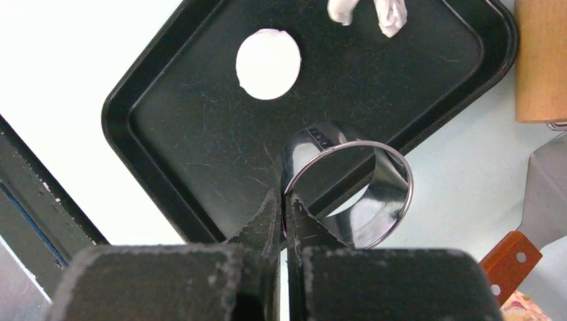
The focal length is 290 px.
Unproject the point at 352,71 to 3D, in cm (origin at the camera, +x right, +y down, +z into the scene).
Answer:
(6.1, -8.2, 26.1)

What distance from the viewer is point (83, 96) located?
1.141 ft

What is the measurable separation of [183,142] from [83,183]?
0.16 meters

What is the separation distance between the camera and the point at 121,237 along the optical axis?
0.36 m

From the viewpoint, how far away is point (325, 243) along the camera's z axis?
0.08 meters

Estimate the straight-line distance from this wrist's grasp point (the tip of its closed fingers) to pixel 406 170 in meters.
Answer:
0.06

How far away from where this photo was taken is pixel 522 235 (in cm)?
20.2

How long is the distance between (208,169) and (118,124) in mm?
118

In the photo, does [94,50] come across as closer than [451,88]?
No

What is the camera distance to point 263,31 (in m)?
0.28

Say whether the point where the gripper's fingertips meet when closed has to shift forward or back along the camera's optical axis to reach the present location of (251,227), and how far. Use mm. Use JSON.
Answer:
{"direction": "back", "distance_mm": 55}

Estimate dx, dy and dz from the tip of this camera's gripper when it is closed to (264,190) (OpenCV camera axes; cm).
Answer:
(-2.2, 1.2, 14.8)

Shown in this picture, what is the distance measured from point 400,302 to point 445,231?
264 millimetres

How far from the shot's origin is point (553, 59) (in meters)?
0.19

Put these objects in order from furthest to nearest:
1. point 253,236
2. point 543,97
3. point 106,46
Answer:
point 106,46
point 543,97
point 253,236

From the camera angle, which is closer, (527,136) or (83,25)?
(527,136)

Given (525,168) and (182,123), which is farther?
(182,123)

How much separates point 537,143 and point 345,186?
157mm

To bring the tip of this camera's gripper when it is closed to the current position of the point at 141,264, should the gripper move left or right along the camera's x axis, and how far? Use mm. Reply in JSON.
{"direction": "left", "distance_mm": 16}

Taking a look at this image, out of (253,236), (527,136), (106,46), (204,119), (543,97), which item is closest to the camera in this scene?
(253,236)

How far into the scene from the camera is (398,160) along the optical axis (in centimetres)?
14.1

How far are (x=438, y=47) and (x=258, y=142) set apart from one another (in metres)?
0.18

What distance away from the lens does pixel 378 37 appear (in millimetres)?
252

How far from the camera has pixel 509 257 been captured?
0.20m

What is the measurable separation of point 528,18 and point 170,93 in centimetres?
31.8

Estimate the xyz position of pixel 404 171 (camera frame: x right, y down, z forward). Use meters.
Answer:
(0.059, 0.005, 0.144)

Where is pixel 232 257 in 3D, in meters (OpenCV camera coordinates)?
(-0.006, 0.011, 0.034)
